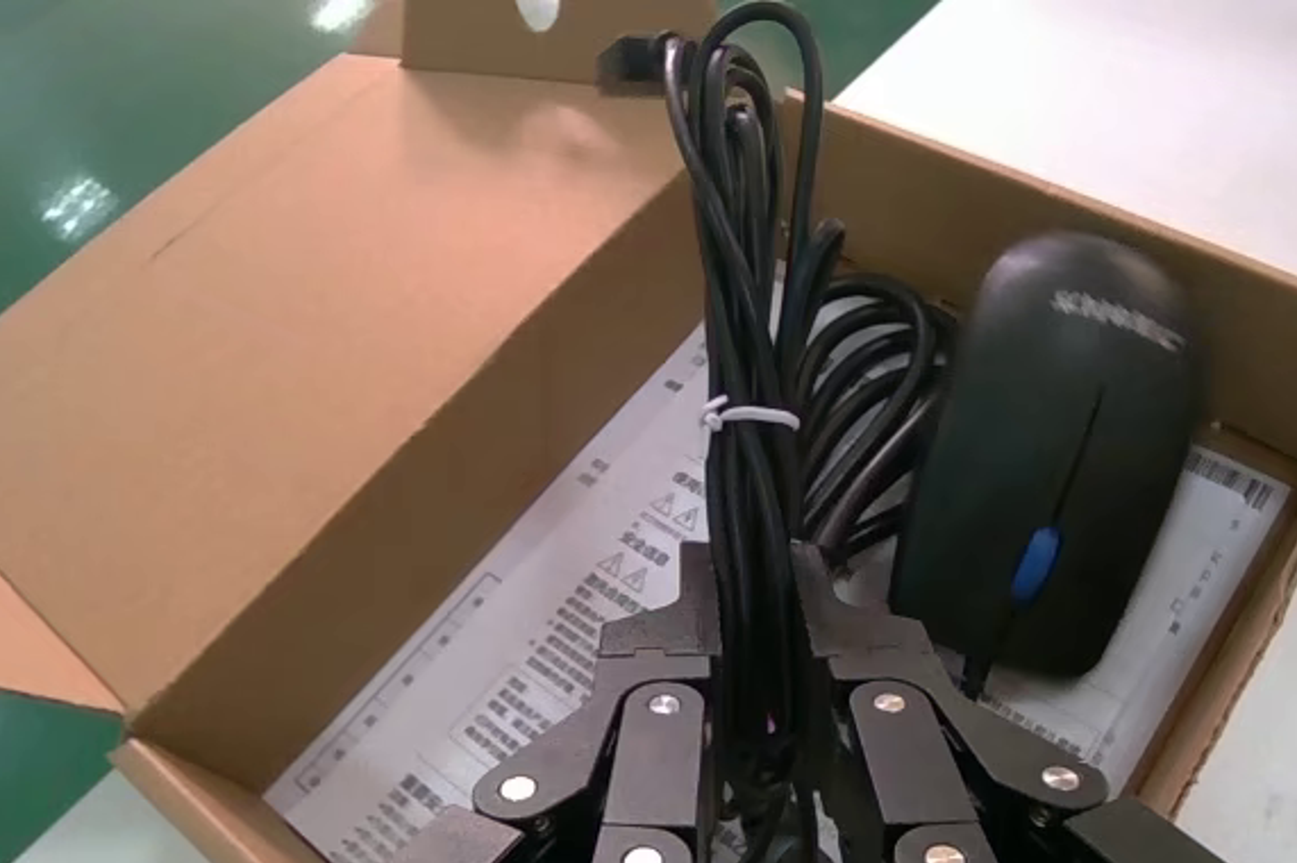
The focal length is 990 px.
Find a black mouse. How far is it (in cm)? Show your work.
Position in the image: (1059, 443)
Edges: (988, 664), (1122, 247)
Size in the image = sqrt((1122 - 988)^2 + (664 - 247)^2) = 438 px
Physical size: about 9.9 cm
Depth = focal length * physical size / size in the image = 990 * 9.9 / 438 = 22.4 cm
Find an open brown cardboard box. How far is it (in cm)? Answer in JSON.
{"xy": [221, 478], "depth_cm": 25.9}
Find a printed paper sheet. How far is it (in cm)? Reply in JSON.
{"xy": [491, 662], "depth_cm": 26.8}
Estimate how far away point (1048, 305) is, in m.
0.215
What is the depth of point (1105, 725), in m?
0.239
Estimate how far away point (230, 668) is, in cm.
23.9
